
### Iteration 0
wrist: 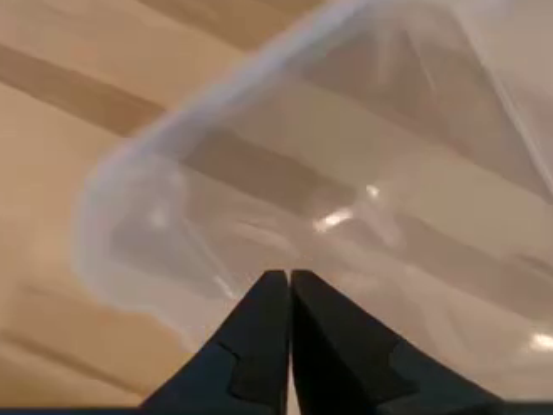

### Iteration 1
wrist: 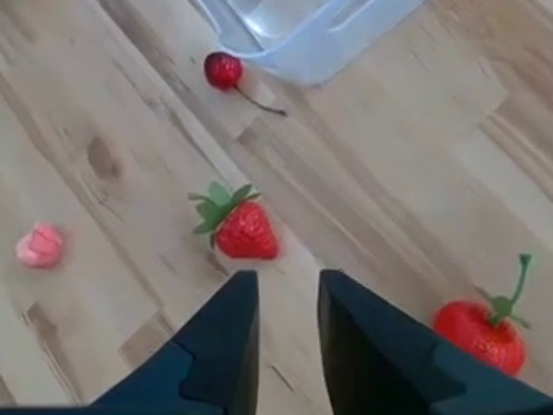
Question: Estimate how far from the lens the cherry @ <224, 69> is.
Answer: 307 mm

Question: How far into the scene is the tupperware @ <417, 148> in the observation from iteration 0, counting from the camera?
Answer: 209 mm

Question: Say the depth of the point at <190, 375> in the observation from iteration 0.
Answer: 64 mm

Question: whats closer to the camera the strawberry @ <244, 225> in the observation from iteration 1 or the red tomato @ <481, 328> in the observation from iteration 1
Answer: The red tomato

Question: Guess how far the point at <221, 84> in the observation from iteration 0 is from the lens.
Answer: 194 mm

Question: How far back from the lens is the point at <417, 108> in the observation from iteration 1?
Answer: 289 mm

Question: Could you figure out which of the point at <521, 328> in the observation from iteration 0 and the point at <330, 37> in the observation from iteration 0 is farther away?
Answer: The point at <521, 328> in the observation from iteration 0

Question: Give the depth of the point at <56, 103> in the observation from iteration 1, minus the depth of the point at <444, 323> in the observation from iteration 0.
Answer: 139 mm

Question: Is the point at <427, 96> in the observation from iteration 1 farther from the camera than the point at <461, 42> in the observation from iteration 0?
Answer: Yes

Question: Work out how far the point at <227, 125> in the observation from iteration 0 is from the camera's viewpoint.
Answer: 198 mm

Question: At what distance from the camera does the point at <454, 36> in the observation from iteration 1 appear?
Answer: 286 mm

